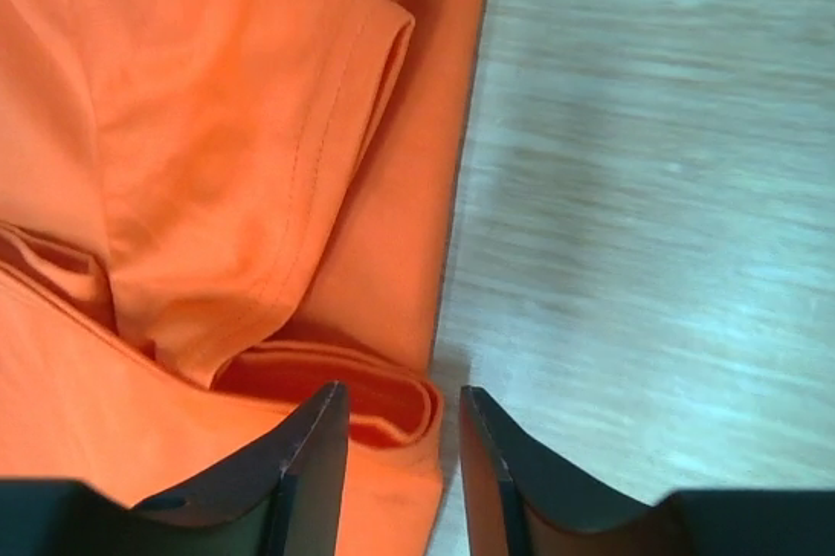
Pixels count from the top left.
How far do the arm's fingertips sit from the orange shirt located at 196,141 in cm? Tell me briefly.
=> Estimated at 11.4 cm.
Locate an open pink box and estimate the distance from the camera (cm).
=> I don't see any open pink box in this image.
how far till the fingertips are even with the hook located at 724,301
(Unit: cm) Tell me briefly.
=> The camera can't see the hook from here.
